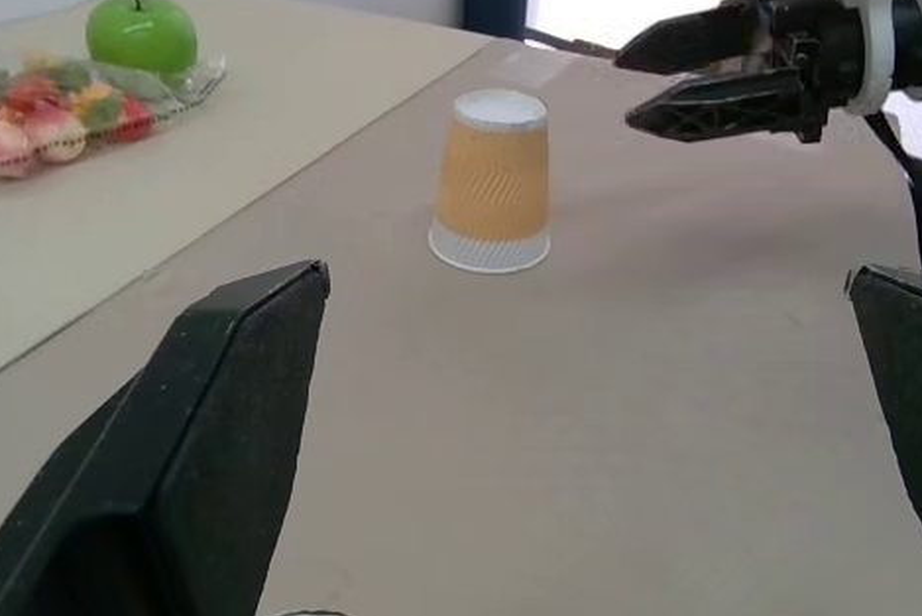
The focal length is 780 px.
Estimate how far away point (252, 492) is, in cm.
7.6
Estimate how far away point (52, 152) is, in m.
0.472
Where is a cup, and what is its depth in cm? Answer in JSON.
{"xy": [492, 213], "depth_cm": 42.6}
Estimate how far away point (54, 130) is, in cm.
46.8
